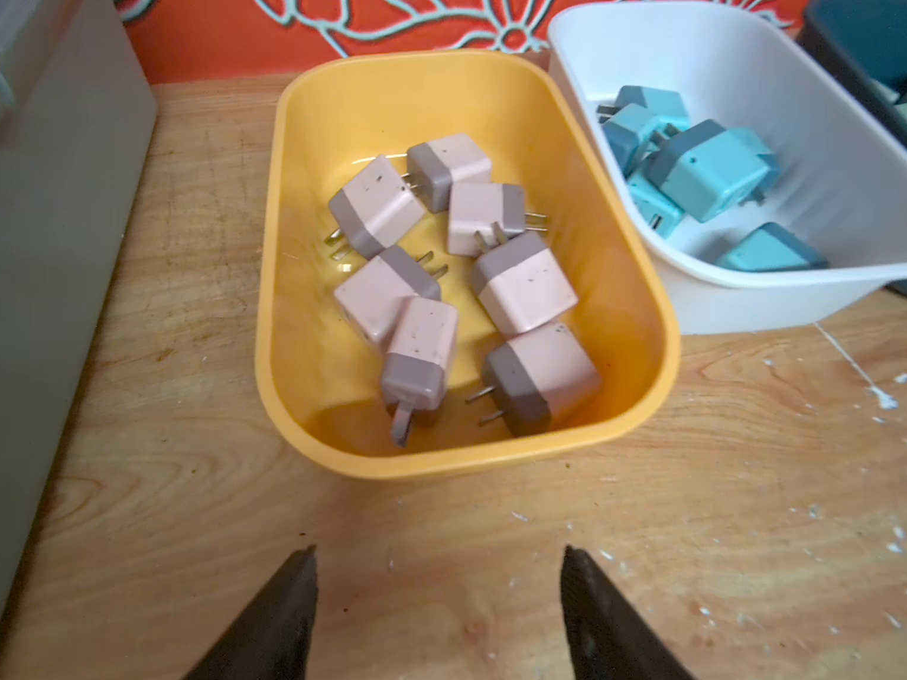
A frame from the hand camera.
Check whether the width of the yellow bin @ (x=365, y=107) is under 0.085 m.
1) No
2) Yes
1
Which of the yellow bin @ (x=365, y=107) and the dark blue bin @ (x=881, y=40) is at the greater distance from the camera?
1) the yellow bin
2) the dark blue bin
2
